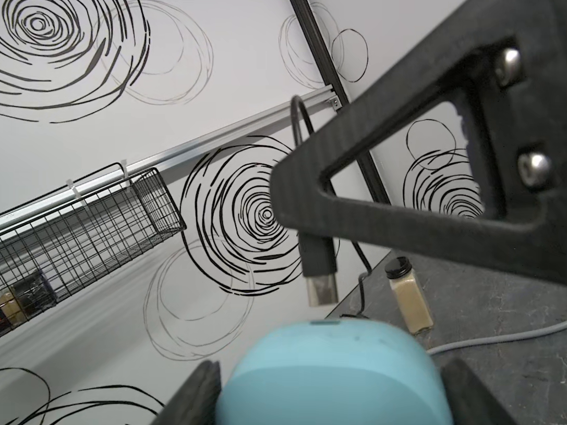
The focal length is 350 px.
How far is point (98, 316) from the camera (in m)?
0.548
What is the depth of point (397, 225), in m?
0.082
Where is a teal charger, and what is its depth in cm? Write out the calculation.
Pixel: (334, 400)
Endpoints: (219, 398), (445, 398)
Apparent span = 445 − 219 = 226 px
True span ≈ 5.0 cm
Depth = focal length × true span / apparent span = 350 × 5.0 / 226 = 7.7 cm
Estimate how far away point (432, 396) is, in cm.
7.2
